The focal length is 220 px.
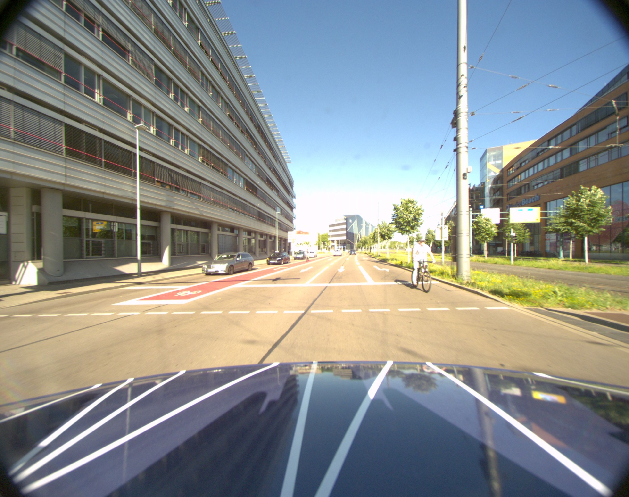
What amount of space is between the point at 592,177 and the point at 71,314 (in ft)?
187

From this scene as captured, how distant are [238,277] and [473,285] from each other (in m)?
12.4

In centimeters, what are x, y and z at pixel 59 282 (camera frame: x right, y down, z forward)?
(-1156, 140, 994)

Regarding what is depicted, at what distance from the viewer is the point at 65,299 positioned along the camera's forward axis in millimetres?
7997

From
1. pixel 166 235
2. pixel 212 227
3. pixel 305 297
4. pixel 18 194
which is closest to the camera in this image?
pixel 305 297

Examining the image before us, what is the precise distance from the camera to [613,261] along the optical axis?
25.8 metres

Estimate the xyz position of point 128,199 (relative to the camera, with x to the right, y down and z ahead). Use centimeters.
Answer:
(-1063, -292, 1254)

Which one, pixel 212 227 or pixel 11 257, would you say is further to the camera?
pixel 212 227

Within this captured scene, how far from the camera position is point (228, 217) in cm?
2304

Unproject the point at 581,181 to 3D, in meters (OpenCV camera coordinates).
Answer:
(42.03, -10.99, 34.91)

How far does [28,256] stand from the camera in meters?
9.64

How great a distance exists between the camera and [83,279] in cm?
1081

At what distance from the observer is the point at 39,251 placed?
32.7ft

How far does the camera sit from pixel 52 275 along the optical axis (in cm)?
982

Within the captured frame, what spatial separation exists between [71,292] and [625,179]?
55741mm

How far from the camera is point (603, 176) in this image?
105 ft

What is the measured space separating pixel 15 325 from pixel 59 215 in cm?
718

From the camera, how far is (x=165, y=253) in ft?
51.4

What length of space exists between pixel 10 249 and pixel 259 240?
24726 millimetres

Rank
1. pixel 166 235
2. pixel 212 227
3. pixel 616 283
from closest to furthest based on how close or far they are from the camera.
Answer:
pixel 616 283, pixel 166 235, pixel 212 227

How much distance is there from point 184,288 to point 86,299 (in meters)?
3.20

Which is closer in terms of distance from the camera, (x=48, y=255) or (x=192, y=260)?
(x=48, y=255)
